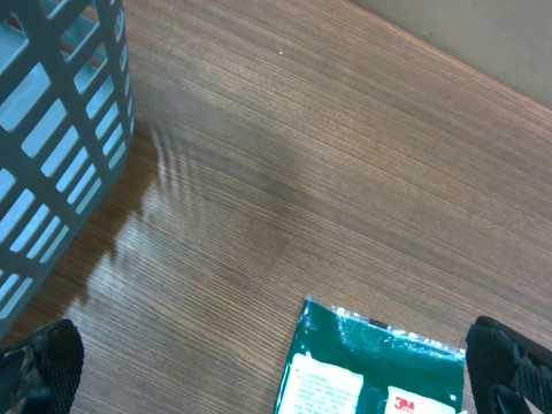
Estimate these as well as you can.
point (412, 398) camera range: 0.269 m
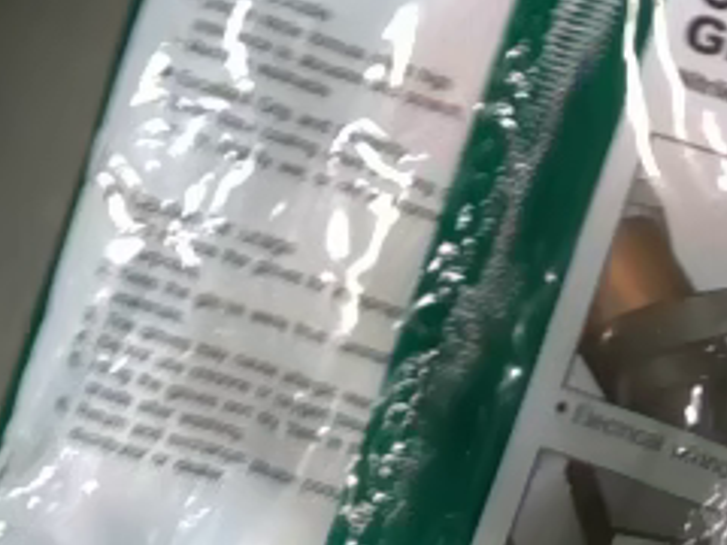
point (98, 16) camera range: 0.160 m
